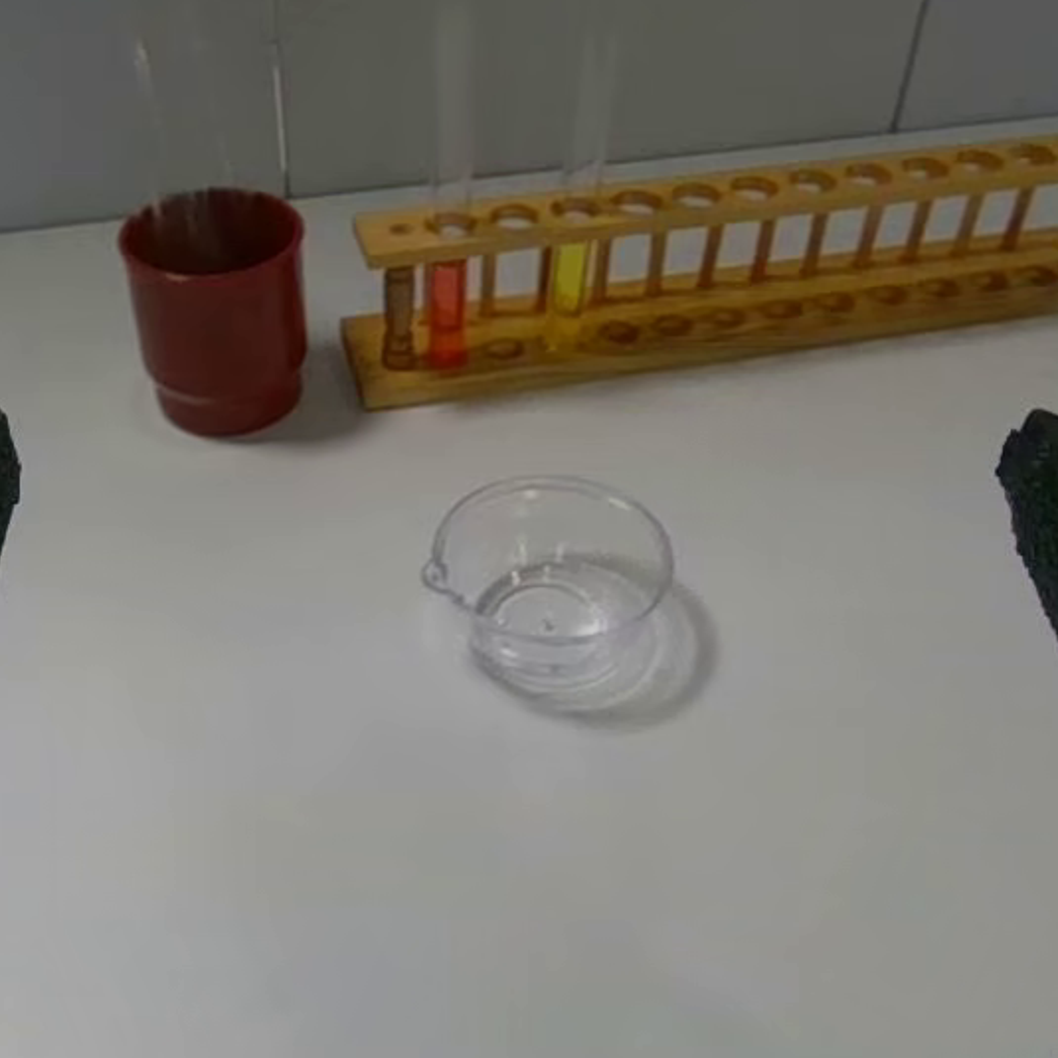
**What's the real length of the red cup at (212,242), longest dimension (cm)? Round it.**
about 11 centimeters

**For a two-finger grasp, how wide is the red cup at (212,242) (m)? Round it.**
about 0.07 meters

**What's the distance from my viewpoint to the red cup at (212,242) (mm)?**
about 592 millimeters

